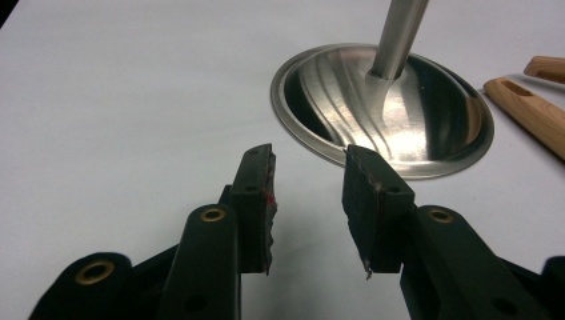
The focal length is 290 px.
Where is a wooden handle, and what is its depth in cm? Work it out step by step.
Position in the image: (540, 116)
Endpoints: (522, 124), (542, 99)
Apparent span = √((542 - 522)² + (124 - 99)²) = 32 px
Real span ≈ 2.0 cm
Distance from the camera = focal length × real span / apparent span = 290 × 2.0 / 32 = 18.1 cm
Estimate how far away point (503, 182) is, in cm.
15.6
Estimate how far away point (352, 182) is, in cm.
9.6
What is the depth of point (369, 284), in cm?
11.7
